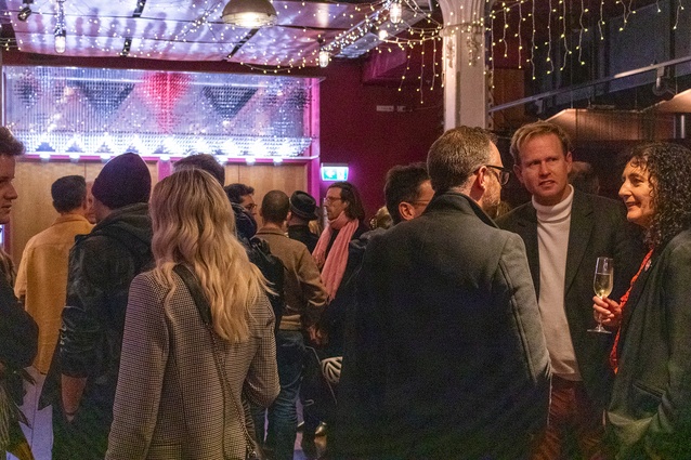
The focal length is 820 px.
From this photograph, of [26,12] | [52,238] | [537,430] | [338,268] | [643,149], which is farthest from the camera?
[26,12]

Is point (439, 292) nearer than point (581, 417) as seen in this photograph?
Yes

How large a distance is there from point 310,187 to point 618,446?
11106 millimetres

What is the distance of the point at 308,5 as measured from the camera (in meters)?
8.62

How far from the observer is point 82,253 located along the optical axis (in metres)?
2.87

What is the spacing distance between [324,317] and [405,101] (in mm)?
9825

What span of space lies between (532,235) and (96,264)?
64.6 inches

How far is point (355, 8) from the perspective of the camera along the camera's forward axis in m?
8.72

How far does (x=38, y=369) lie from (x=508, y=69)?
9.02 m

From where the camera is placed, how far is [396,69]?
1211 cm

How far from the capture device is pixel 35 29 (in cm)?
995

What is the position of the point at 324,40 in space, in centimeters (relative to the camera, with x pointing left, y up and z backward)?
(27, 243, -1055)

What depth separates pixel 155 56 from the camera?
1205 cm

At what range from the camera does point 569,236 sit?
10.3 feet

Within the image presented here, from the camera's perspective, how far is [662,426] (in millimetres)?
2418

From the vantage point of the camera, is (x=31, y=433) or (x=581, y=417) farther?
(x=31, y=433)

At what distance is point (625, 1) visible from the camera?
10742 millimetres

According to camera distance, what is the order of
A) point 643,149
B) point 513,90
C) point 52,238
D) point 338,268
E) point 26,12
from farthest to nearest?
1. point 513,90
2. point 26,12
3. point 338,268
4. point 52,238
5. point 643,149

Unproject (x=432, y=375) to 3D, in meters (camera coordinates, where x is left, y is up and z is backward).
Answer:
(-0.24, -0.40, -2.24)

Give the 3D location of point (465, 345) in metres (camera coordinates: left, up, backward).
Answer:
(-0.32, -0.31, -2.21)

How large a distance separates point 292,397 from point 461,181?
8.56 ft

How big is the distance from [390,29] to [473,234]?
8.43m

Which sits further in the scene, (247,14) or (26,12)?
(26,12)
